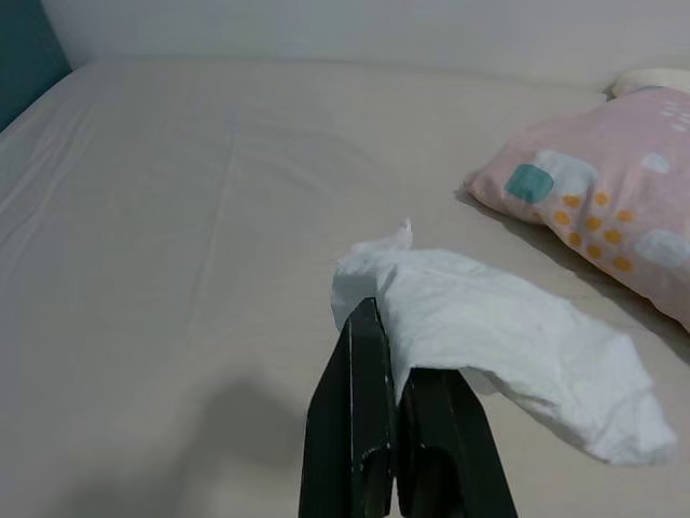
**How far into the scene is the spot at (187, 372), counting from the camera?
(A) 77.3 in
(B) 36.0 in
(C) 7.8 in
(D) 16.8 in**
(D)

**How far into the scene is the spot at (15, 239), counting from the camera?
(A) 48.6 in
(B) 22.0 in
(C) 32.7 in
(D) 72.3 in**
(B)

**How far into the scene is the spot at (92, 424), counting from the camera?
(A) 25.7 in
(B) 15.6 in**
(B)

**How far into the scene is the spot at (311, 181), counting from the camera?
(A) 24.1 in
(B) 36.5 in
(C) 55.1 in
(D) 16.0 in**
(A)

